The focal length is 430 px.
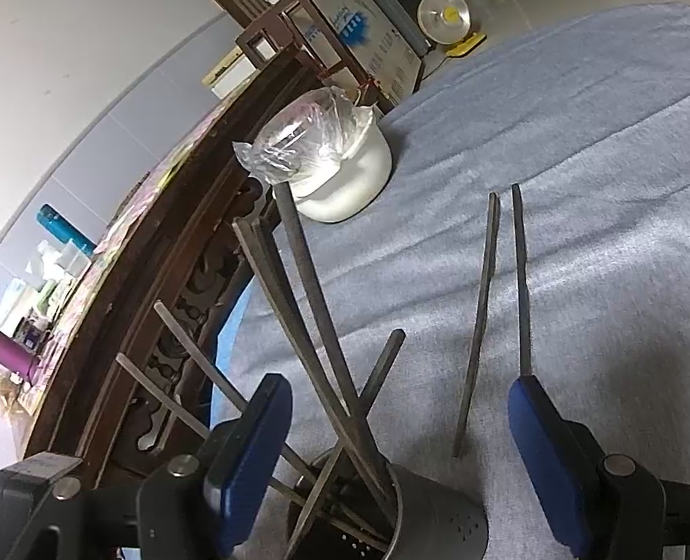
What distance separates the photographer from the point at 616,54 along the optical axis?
0.40 metres

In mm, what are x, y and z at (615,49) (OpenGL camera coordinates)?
(337, 296, -403)

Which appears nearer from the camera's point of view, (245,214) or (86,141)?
(245,214)

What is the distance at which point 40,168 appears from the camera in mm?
1274

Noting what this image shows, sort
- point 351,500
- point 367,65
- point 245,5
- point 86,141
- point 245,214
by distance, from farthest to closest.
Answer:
1. point 245,5
2. point 367,65
3. point 86,141
4. point 245,214
5. point 351,500

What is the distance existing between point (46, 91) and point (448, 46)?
227.0 centimetres

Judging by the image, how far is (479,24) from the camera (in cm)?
248.6

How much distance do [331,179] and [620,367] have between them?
390 mm

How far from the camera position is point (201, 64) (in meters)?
1.96

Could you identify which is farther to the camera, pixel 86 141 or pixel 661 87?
pixel 86 141

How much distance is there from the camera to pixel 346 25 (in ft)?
6.21

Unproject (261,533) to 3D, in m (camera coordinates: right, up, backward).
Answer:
(-0.082, -0.231, -0.336)

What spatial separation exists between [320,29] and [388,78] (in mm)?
688

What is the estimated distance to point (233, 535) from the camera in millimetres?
76

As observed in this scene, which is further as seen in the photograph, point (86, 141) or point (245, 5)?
point (245, 5)

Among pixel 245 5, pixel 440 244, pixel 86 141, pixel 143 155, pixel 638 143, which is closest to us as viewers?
pixel 638 143

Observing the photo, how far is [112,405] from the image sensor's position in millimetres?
494

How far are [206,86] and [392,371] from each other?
2061mm

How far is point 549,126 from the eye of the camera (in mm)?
409

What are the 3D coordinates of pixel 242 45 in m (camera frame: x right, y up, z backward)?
(-0.447, 0.957, -1.538)

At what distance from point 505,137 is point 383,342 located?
27.5 cm

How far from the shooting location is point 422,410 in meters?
0.32

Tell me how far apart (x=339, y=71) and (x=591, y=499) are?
168.7 centimetres
